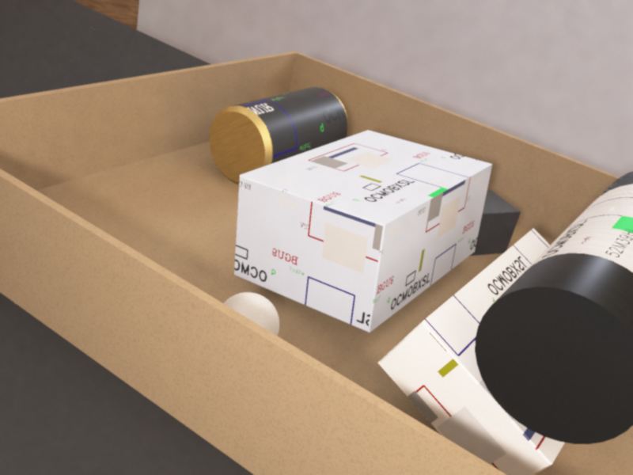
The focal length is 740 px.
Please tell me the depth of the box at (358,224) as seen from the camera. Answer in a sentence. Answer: That's 42.2cm.
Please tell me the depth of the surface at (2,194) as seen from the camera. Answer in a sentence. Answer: That's 39.9cm.
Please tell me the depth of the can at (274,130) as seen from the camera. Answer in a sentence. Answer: That's 58.7cm.
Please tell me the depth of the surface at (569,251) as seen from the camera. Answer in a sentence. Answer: That's 34.5cm.
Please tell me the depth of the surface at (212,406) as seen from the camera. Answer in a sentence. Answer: That's 35.1cm.
